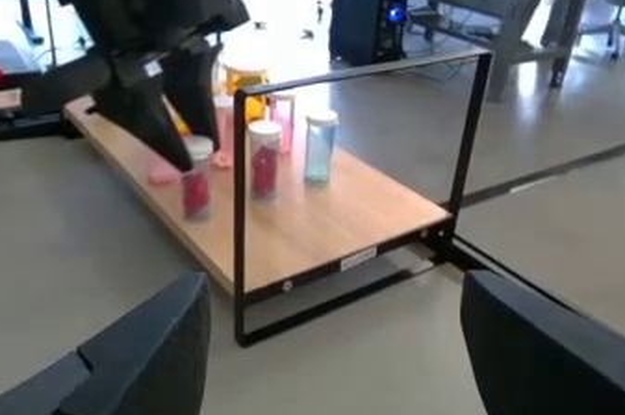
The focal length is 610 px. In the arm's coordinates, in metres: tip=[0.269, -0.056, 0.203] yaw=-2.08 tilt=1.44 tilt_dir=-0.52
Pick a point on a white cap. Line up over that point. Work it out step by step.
White cap: at (323, 119)
Where the gripper would land: below the picture
Error right in the picture: about 0.019 m
Error up in the picture: about 0.377 m
Picture right, in the arm's axes = (cos(yaw), sin(yaw)) = (cos(-2.08), sin(-2.08)) = (-0.487, -0.873)
Picture up, in the arm's axes = (-sin(yaw), cos(yaw)) = (0.873, -0.487)
Move = error right * picture right + error up * picture up = 0.019 * (-0.487, -0.873) + 0.377 * (0.873, -0.487) = (0.320, -0.200) m
Target = tip + move = (0.269, -0.056) + (0.320, -0.200) = (0.589, -0.256) m
Length of the move = sqrt(0.320^2 + (-0.200)^2) = 0.377 m
Lined up to begin with (within 0.02 m)? 0.377 >= 0.02, so no
